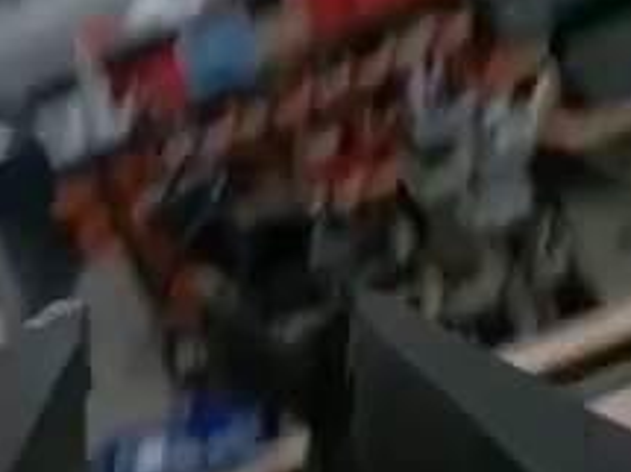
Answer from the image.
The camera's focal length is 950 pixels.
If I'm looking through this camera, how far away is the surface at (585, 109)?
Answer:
270.0 centimetres
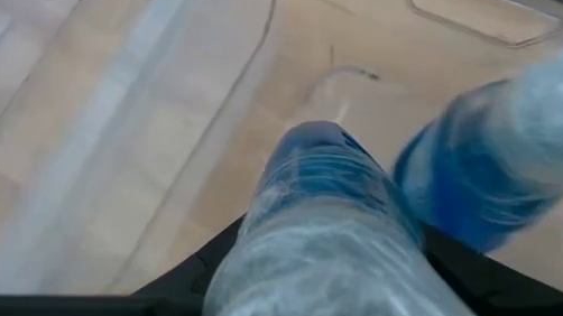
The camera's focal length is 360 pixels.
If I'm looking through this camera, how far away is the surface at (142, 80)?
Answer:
29.2 centimetres
